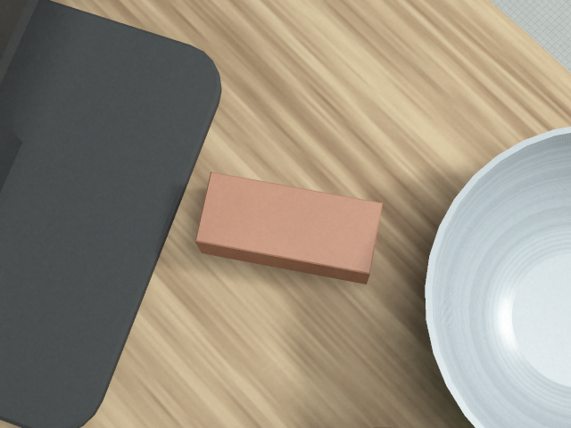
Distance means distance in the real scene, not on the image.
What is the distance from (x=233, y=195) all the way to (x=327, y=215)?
0.05 metres

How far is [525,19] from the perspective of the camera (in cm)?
143.7

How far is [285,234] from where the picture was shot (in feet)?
1.48

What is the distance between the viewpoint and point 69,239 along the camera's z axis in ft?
1.55

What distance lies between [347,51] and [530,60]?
0.331 ft

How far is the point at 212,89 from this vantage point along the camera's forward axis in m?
0.49

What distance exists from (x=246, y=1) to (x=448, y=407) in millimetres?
248

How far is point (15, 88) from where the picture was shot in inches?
19.46

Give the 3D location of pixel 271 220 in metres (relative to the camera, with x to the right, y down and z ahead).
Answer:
(-0.007, 0.003, 0.452)

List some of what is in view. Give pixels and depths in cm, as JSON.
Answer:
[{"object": "block", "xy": [288, 227], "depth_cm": 45.1}]

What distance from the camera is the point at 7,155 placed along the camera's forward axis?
0.47m

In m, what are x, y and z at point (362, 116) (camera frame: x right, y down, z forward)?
(0.042, -0.053, 0.496)

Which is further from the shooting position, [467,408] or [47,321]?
[47,321]

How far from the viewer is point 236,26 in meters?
0.51

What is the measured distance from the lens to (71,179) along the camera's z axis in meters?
0.48

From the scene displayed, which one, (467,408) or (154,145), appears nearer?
(467,408)

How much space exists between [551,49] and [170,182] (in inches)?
42.73
